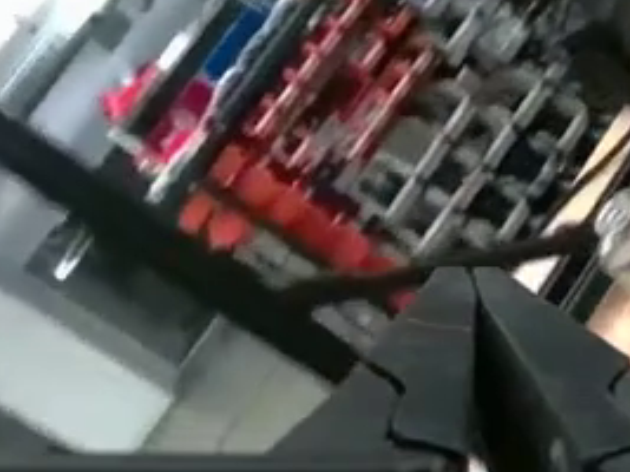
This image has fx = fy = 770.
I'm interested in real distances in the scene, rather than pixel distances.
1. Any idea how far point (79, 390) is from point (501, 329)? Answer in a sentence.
Going straight from point (79, 390) to point (501, 329) covers 5.46 metres.
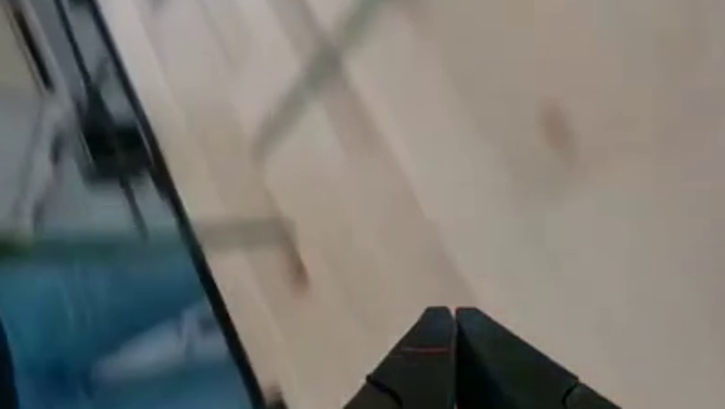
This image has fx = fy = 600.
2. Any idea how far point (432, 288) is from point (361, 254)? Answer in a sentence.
Going straight from point (432, 288) to point (361, 254) covers 0.05 metres.
